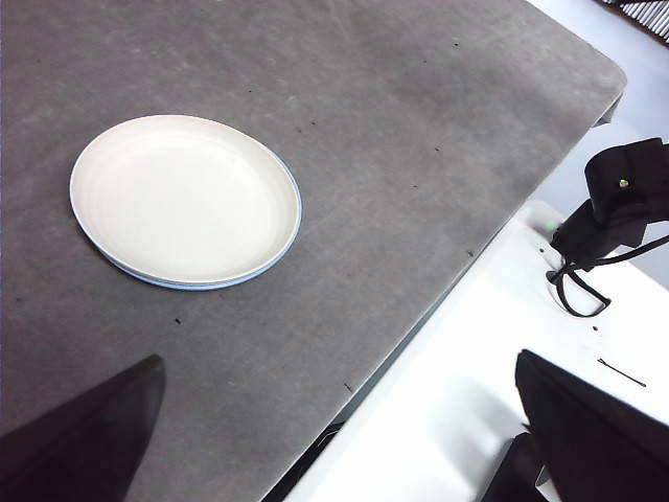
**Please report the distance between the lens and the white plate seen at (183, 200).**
Maybe 479 mm.

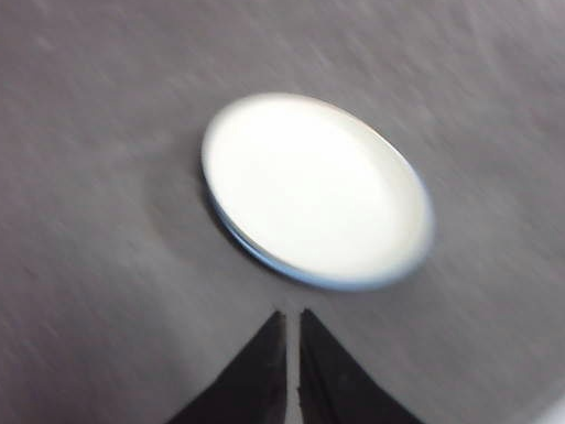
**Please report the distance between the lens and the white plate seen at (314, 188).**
Maybe 476 mm.

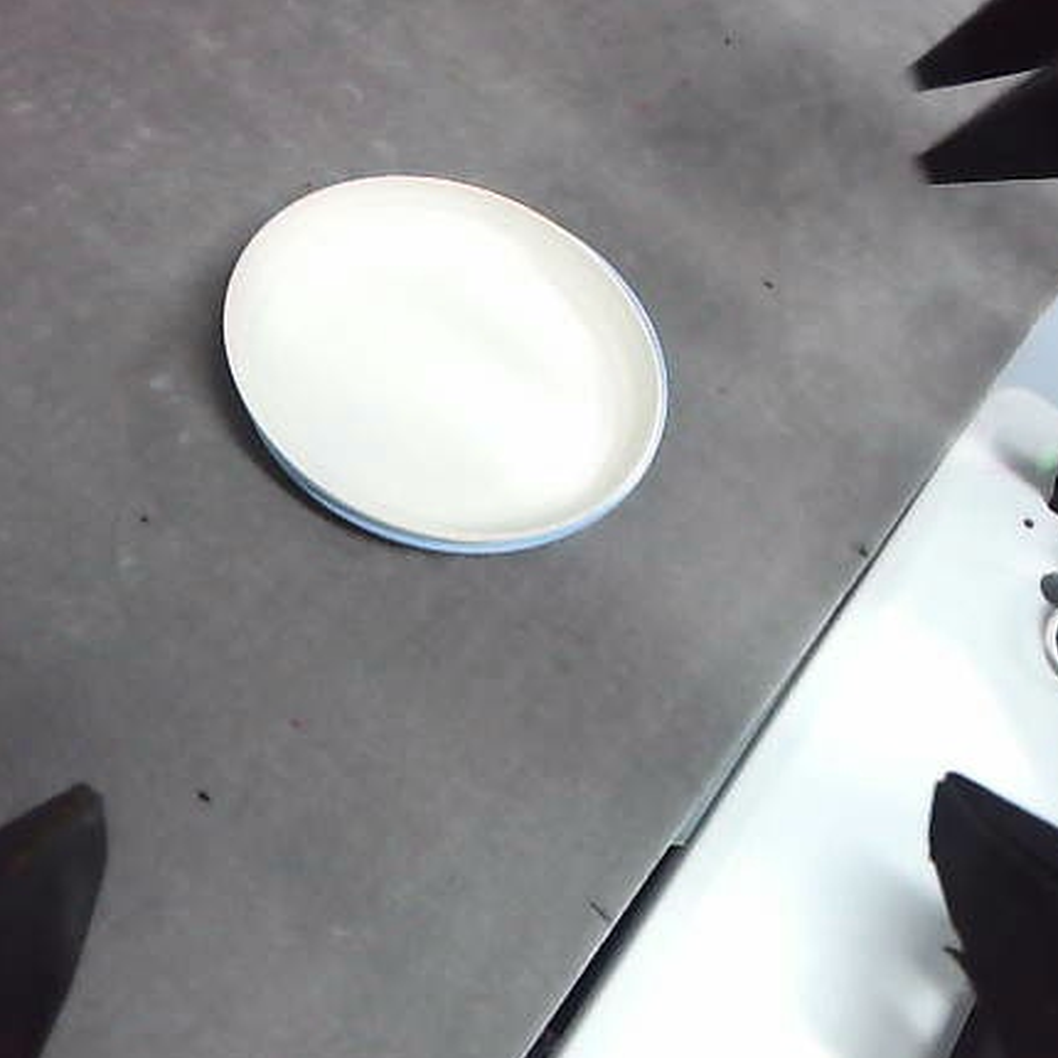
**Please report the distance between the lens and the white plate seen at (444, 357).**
Maybe 539 mm.

